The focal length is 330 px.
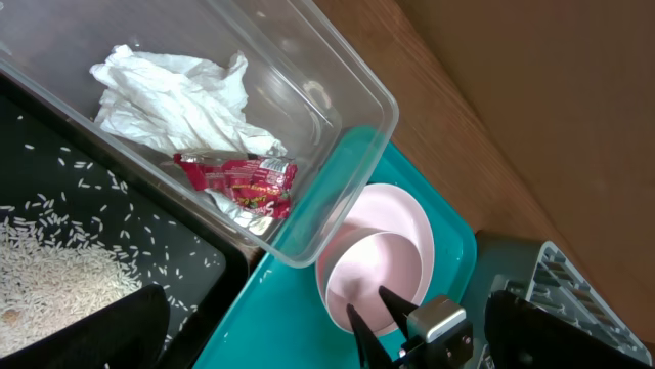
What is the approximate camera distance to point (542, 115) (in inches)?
19.22

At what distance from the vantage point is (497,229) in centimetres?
58.1

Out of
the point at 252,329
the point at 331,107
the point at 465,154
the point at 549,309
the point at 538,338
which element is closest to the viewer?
the point at 538,338

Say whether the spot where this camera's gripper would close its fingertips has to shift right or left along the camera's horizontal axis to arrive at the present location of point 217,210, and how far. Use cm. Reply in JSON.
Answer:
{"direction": "left", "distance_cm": 9.9}

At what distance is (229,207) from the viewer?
309 mm

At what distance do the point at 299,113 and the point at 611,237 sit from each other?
0.627 m

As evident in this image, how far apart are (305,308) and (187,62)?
0.281 meters

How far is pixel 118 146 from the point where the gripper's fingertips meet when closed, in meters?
0.238

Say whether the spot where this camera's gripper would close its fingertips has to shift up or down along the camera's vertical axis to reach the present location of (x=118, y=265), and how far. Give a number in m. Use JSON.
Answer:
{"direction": "down", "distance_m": 0.035}

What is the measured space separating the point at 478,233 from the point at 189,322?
1.483ft

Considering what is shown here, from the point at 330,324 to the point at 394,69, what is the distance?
1.137 feet

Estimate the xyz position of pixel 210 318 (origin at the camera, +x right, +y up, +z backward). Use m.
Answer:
(-0.113, -0.126, -0.314)

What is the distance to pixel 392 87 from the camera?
462 millimetres

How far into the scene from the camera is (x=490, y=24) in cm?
42.5

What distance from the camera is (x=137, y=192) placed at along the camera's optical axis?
29.2 centimetres

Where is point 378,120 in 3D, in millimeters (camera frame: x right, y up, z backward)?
(49, 65, -333)

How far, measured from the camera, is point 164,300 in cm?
9.5

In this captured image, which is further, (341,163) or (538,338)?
(341,163)

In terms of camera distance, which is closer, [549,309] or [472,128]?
[472,128]

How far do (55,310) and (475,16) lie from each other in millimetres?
543

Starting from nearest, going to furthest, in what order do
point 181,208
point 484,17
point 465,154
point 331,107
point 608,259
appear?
point 181,208, point 331,107, point 484,17, point 465,154, point 608,259

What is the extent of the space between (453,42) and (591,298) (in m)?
0.484

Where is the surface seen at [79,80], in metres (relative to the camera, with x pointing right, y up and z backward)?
(-0.208, 0.088, -0.274)

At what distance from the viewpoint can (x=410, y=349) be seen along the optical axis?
25.8 cm

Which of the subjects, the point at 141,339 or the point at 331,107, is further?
the point at 331,107

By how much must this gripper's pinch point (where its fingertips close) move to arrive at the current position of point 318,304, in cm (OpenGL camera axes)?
(-1.2, -10.4, -29.1)

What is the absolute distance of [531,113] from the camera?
0.497 metres
